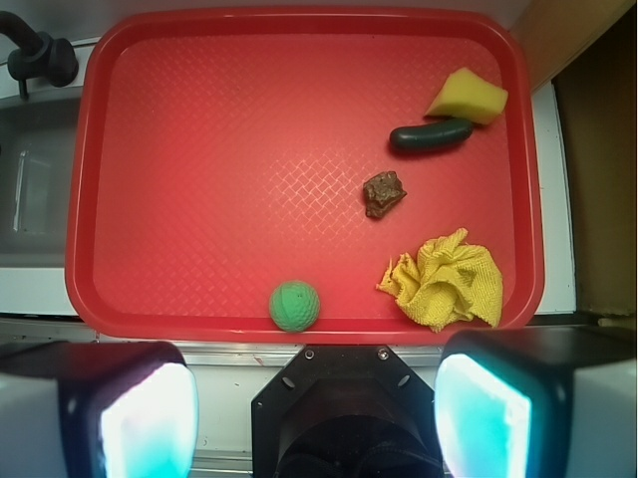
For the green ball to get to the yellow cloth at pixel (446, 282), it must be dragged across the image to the right.
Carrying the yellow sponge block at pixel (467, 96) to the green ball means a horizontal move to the left in the frame.
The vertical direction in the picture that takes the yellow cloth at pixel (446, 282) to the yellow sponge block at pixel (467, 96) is up.
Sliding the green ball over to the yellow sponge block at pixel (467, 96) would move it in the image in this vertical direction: up.
